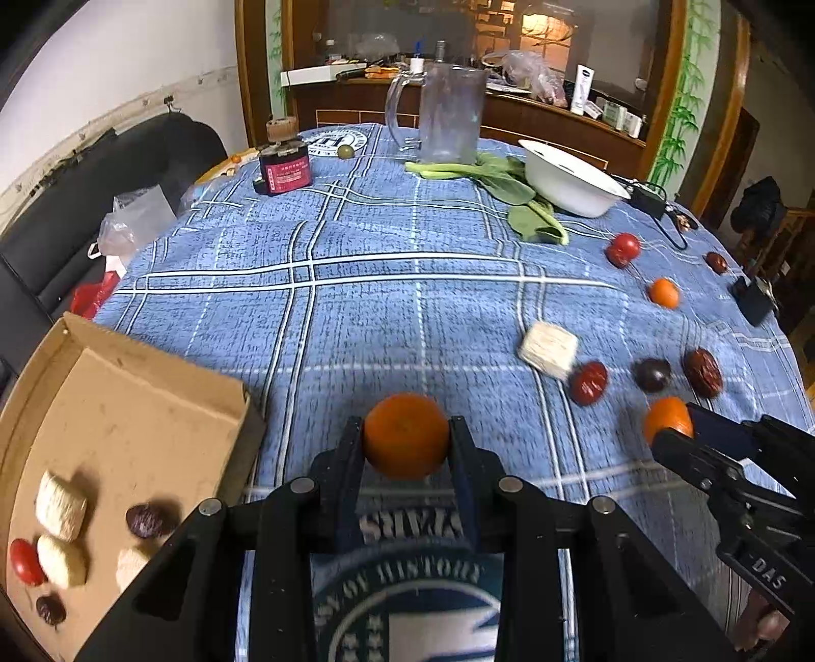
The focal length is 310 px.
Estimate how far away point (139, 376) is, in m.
0.145
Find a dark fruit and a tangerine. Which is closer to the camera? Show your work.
Dark fruit: pixel (652, 373), depth ≈ 16.3 cm
Tangerine: pixel (406, 433), depth ≈ 10.5 cm
Compare the depths: 10.5 < 16.3
Closer to the camera: tangerine
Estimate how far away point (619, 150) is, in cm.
62.9
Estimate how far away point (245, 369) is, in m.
0.169
